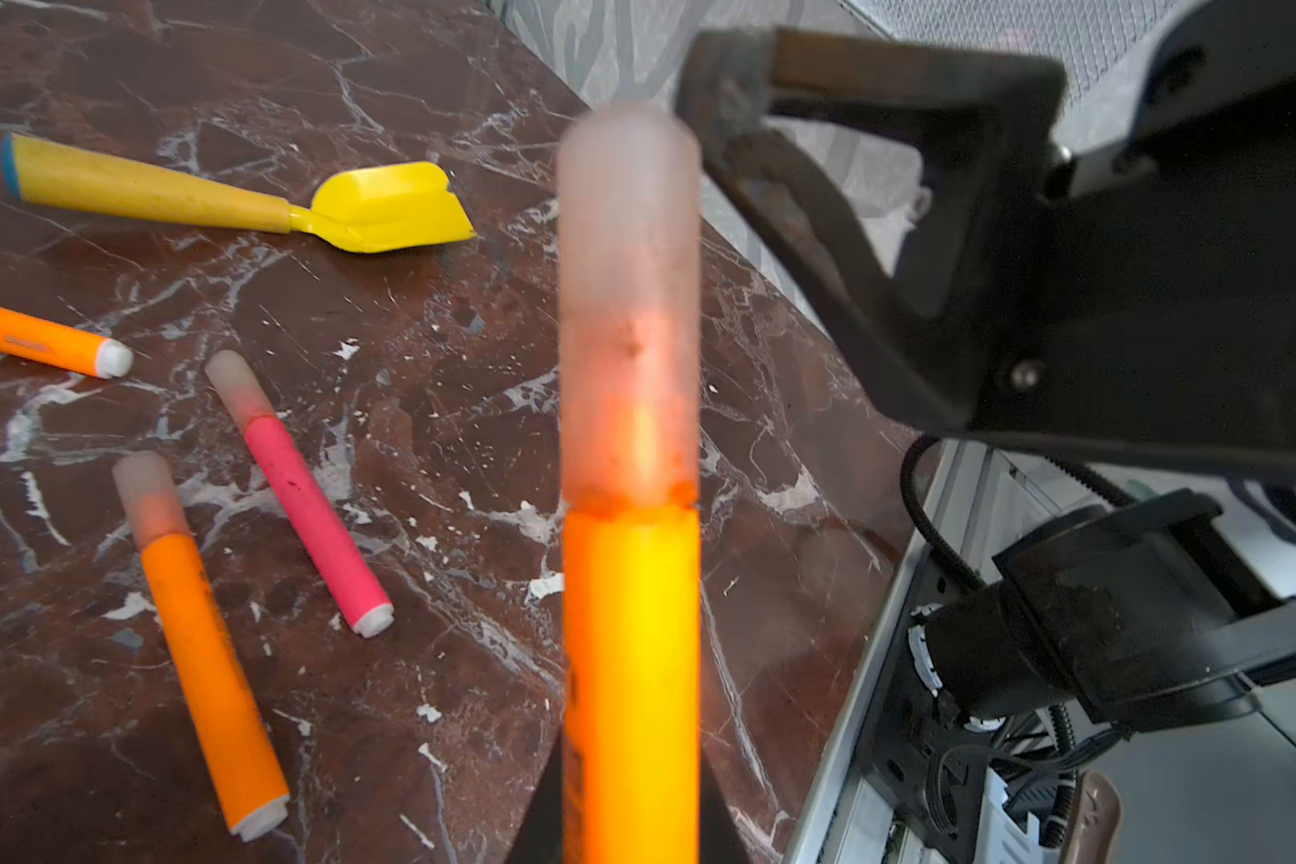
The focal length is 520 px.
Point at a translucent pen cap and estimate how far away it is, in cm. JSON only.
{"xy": [232, 378], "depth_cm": 22.3}
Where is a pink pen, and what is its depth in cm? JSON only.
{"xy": [354, 586], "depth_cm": 20.0}
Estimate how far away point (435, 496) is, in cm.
24.9
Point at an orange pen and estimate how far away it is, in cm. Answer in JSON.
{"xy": [242, 762], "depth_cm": 16.0}
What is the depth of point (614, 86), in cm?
63.0
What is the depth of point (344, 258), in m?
0.304
